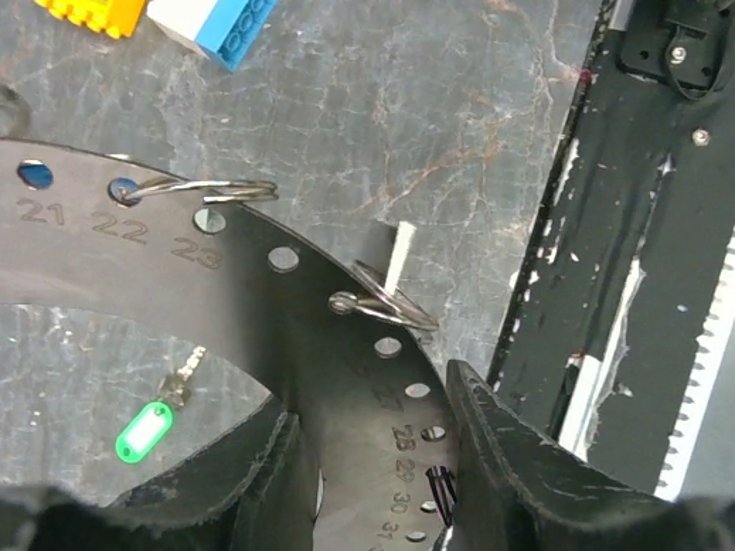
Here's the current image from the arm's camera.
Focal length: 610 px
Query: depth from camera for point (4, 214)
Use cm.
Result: Depth: 8.4 cm.
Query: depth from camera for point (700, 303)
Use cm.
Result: Depth: 37.4 cm.
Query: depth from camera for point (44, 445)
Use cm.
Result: Depth: 43.3 cm.
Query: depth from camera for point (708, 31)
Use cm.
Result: Depth: 38.2 cm.
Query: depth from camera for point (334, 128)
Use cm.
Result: Depth: 42.3 cm.
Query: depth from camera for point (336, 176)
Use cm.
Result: Depth: 42.0 cm.
